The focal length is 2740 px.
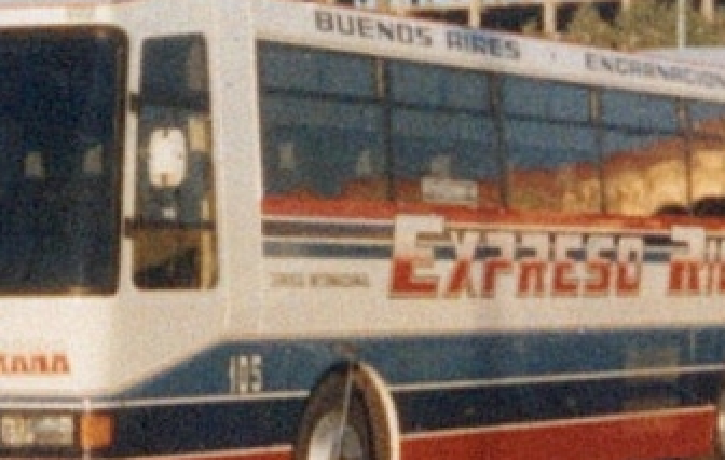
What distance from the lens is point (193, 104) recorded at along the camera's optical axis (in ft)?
49.8

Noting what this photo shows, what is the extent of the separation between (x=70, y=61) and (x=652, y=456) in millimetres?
7160

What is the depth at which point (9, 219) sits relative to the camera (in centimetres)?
1464

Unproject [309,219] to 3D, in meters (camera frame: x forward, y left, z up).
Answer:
(16.10, 0.31, 0.06)

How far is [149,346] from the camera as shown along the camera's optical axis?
14.6 m

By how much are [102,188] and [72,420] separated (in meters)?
1.24

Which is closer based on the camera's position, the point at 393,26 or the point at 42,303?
the point at 42,303

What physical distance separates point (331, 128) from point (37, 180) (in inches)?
97.7

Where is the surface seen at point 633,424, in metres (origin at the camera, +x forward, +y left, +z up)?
(19.92, -1.96, -1.41)

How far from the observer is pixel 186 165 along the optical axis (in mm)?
14901

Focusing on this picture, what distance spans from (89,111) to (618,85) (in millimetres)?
6569

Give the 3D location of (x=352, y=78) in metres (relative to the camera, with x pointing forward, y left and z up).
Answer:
(16.81, 0.06, 0.92)

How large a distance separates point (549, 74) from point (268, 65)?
12.4ft

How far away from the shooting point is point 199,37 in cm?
1533

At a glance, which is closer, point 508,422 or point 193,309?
point 193,309

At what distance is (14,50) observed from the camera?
1480 centimetres

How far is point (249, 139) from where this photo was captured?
15609 millimetres

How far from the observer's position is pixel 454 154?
17.8 m

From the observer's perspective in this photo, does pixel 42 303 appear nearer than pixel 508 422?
Yes

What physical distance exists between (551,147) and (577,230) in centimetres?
66

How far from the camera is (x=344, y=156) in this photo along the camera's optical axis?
16593 millimetres
